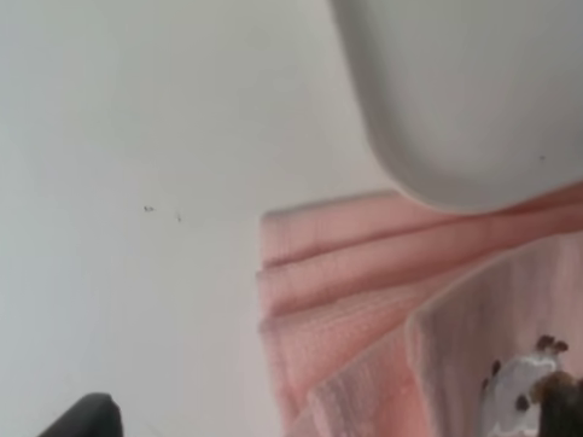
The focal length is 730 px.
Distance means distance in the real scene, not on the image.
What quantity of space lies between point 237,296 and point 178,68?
0.224ft

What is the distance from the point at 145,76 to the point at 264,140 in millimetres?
37

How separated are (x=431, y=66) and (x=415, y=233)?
0.161ft

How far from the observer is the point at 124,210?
21.1cm

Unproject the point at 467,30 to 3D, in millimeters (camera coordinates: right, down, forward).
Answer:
(50, -53, 212)

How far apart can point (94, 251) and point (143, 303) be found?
21 millimetres

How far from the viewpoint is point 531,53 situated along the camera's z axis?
21.5cm

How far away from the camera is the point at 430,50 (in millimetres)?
211

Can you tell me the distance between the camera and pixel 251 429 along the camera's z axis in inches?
9.00

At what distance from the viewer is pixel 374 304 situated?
0.223m

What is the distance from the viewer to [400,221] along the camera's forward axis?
221mm

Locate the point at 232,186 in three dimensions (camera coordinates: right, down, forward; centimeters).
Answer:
(-1.7, -0.9, 21.3)

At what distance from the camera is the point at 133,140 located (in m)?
0.207

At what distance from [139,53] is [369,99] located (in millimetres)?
66

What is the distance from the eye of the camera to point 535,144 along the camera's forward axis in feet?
0.724

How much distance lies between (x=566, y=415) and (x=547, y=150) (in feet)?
0.449

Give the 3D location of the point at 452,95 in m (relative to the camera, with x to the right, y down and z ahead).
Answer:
(0.047, -0.036, 0.215)

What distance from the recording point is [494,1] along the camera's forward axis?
8.30 inches
